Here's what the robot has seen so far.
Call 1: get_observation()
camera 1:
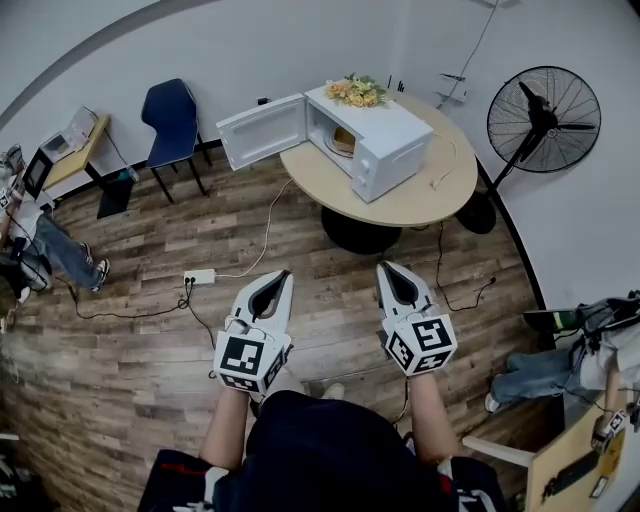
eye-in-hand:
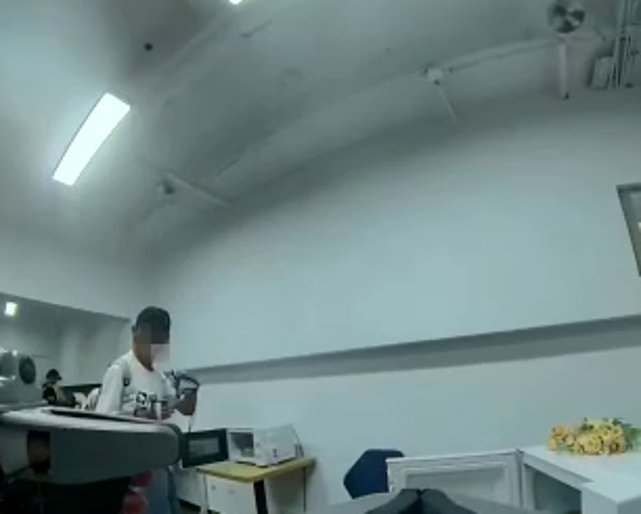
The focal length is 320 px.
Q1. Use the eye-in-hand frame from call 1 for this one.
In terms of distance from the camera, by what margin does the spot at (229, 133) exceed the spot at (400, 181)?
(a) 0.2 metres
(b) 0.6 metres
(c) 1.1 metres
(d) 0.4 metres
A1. b

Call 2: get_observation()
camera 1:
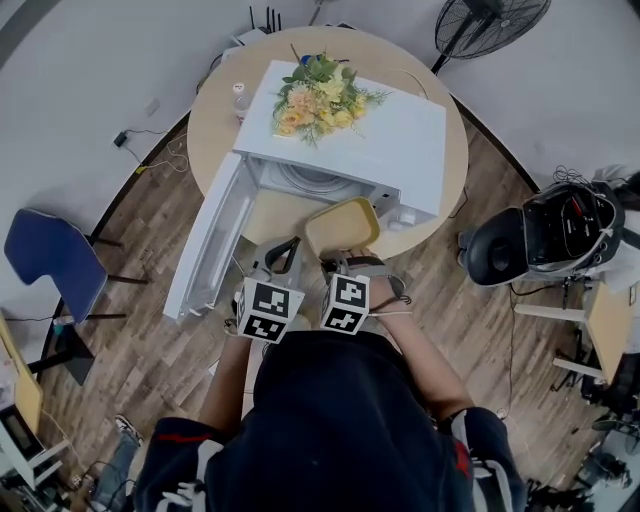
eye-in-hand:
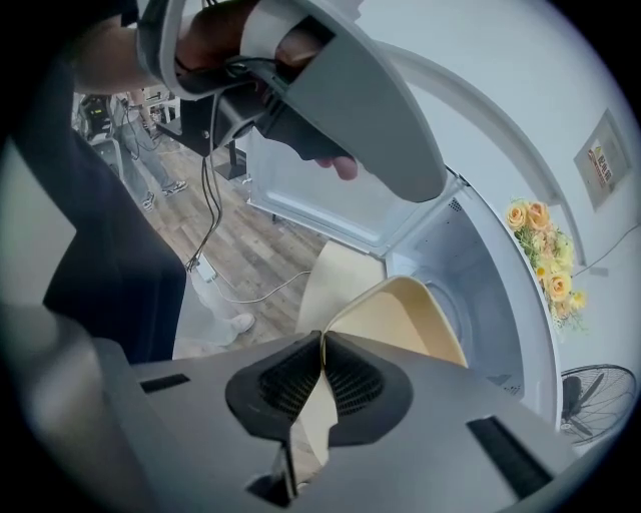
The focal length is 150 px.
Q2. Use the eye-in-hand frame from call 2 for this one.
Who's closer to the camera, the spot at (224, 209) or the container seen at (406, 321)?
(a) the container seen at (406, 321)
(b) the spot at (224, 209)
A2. a

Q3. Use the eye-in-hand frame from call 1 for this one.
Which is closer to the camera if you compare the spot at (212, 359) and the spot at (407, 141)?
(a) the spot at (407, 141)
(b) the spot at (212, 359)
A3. a

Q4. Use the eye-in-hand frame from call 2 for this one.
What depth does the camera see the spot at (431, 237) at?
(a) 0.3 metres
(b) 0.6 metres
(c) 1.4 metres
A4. a

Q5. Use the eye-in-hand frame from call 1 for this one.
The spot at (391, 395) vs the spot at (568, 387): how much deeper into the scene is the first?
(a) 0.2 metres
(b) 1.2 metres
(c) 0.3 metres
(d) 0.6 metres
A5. d

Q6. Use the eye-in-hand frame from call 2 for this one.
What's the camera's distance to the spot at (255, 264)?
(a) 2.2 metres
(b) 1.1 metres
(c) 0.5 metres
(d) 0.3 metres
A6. b

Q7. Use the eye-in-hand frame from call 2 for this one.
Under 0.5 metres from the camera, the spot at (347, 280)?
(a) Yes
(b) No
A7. a

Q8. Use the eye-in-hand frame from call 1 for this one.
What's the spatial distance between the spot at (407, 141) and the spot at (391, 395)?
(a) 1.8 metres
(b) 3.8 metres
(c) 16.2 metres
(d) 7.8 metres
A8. a

